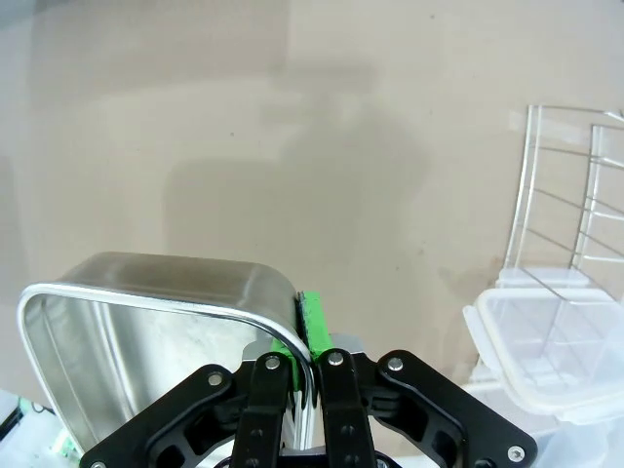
Between point (25,391) and point (448,285), the one lying at greater depth is point (25,391).
Between point (157,18) and point (84,238), the one lying at greater depth is point (84,238).
Between point (494,420) and point (584,317), the one lying at greater depth is point (584,317).
A straight line from point (494,420) to point (433,93) would be 26.3 centimetres long.
From the lens, point (433,93) is about 26.9 centimetres away.
Going straight from point (25,391) to point (84,238) covers 32.1 centimetres.
Point (157,18) and point (584,317) are 54.7 centimetres apart.
